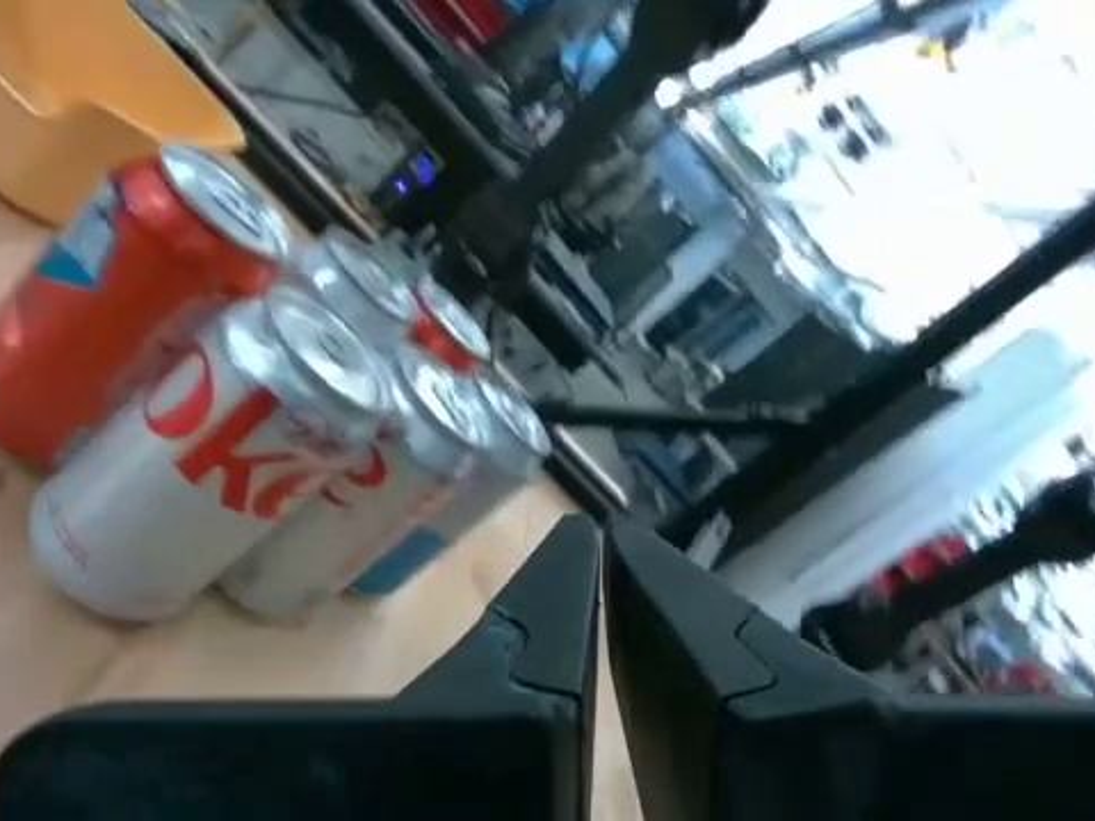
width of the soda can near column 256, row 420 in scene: 5.8 cm
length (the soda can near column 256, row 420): 12.5 cm
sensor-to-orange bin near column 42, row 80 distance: 44.7 cm
